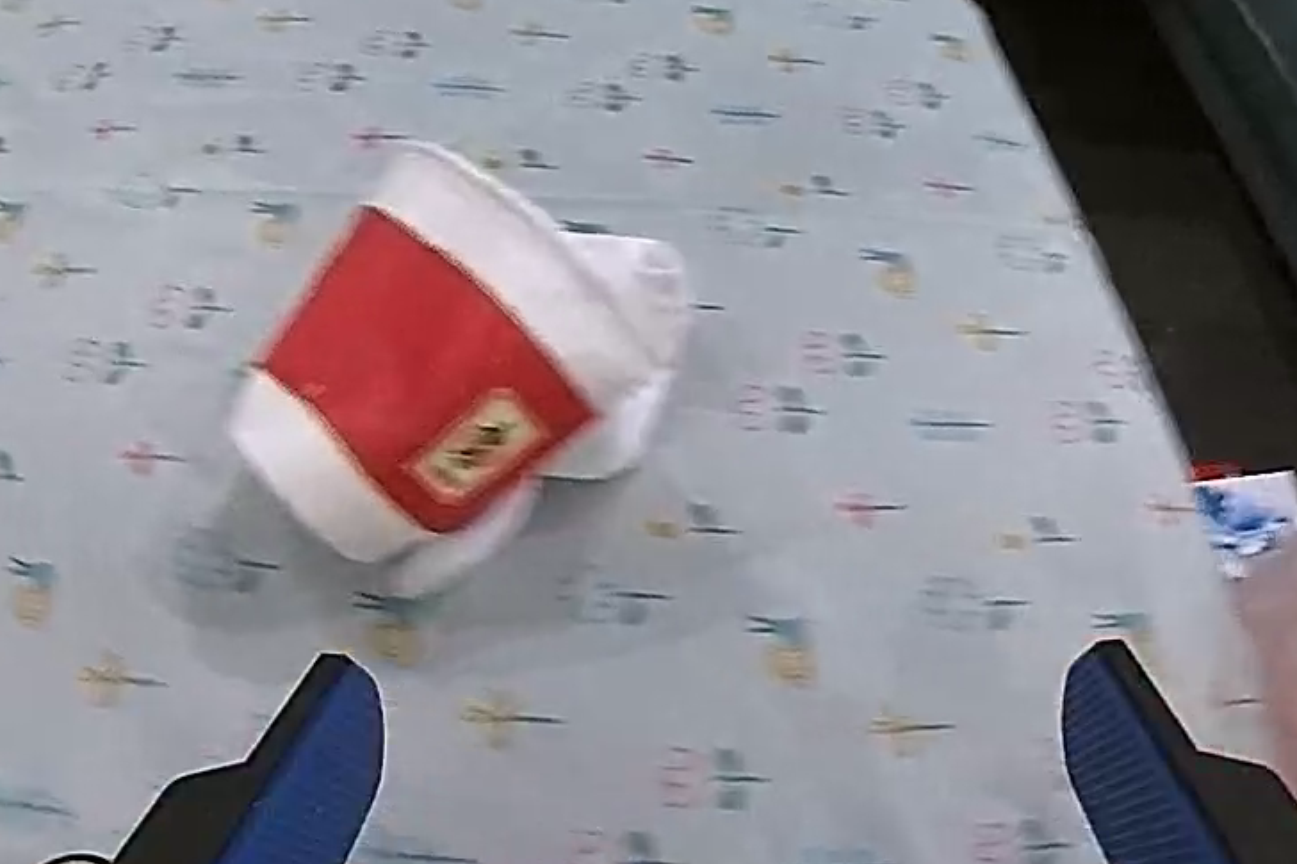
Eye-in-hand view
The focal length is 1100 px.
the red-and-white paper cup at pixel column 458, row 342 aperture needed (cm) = 8.5
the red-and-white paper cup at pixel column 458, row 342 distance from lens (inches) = 9.1
